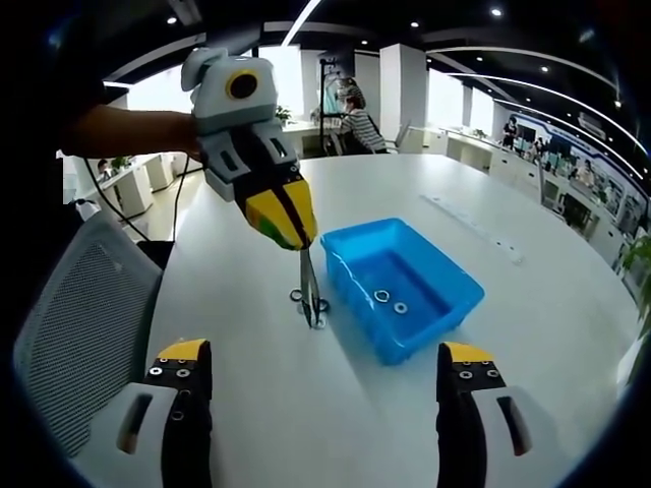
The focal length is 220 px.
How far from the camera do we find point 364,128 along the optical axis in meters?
2.02

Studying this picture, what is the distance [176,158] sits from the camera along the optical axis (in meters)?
3.32

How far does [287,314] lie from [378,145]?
227.4 centimetres

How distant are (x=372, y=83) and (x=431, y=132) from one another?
1.76m

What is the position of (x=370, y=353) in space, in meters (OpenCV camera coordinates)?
(0.042, 0.102, 0.189)

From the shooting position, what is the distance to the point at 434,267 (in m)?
0.24

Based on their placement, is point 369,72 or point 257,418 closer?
point 257,418

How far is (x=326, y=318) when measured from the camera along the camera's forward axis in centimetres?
22.5

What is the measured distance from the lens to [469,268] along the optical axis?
278 mm

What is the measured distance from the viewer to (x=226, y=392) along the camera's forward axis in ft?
0.49

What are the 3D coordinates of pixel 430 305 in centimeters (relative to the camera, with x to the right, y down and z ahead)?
(12.3, 6.8, 22.9)

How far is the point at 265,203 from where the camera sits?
0.14 m

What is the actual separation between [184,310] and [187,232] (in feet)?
0.73

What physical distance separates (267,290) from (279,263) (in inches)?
2.06

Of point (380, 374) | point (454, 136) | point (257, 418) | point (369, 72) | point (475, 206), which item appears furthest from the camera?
point (369, 72)

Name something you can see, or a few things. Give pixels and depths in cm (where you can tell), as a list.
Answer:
- container (402, 286): 25.7 cm
- grey mesh chair (76, 325)
- tweezers (307, 288): 17.0 cm

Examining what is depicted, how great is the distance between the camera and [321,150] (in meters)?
2.12

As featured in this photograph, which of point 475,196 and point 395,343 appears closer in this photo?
point 395,343
